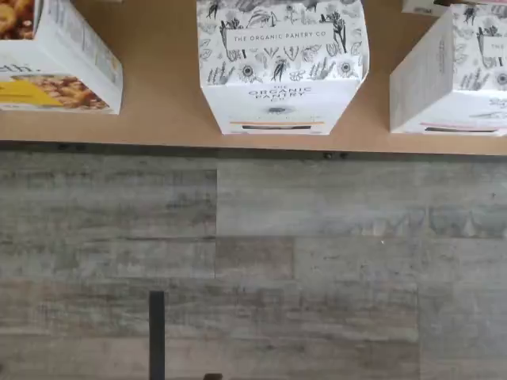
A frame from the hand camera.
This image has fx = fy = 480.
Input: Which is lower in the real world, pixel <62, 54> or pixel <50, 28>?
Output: Pixel <62, 54> is lower.
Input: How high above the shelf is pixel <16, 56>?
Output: Its height is 17.4 centimeters.
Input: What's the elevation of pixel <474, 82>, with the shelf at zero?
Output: Its height is 18.0 centimeters.
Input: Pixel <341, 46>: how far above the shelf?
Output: Its height is 18.9 centimeters.
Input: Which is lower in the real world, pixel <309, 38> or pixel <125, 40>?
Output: It's pixel <125, 40>.
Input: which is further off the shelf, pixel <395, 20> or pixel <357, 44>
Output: It's pixel <357, 44>.
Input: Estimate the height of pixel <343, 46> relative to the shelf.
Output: Its height is 18.9 centimeters.
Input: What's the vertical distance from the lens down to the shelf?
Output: The camera is at 52.6 centimeters.
